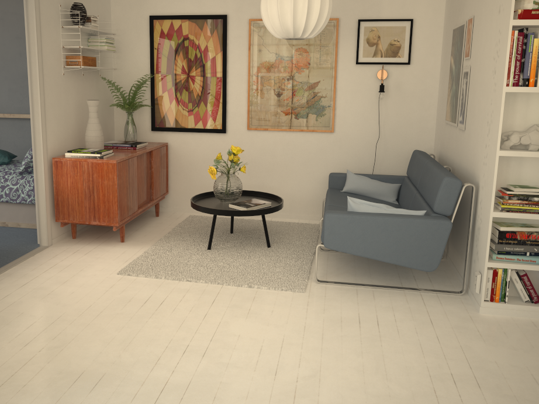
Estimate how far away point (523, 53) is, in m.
2.913
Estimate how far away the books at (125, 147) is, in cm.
483.9
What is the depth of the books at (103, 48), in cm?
480.1
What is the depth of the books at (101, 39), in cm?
478.8
